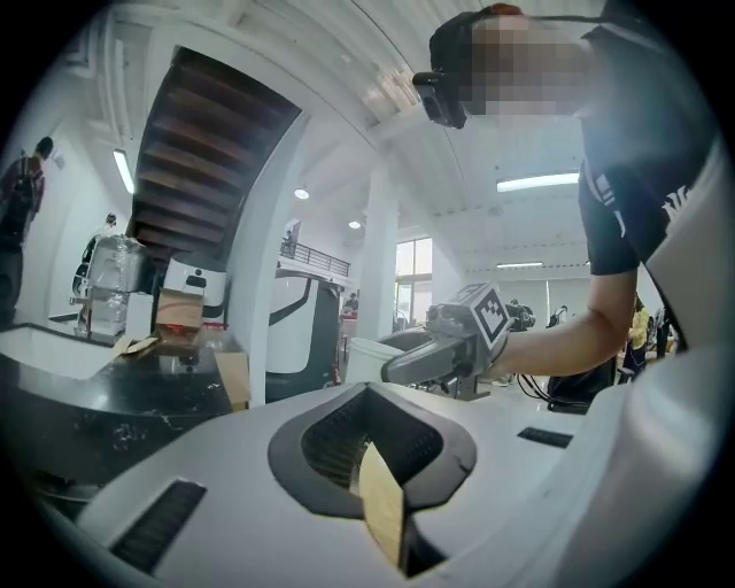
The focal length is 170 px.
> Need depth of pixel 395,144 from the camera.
158 centimetres
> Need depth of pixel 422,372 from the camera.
17 centimetres
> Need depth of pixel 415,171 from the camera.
195 centimetres
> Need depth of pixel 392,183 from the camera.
163 centimetres
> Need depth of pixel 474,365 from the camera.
18 centimetres
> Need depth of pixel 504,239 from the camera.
326 centimetres
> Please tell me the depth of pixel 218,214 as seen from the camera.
156 centimetres
